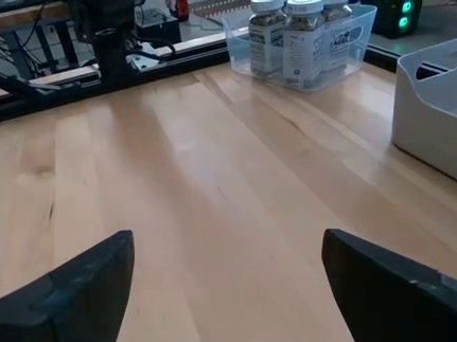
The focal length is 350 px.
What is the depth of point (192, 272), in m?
0.266
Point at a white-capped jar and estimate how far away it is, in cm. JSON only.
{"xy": [303, 32], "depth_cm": 43.8}
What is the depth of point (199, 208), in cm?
32.2
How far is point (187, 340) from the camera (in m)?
0.223
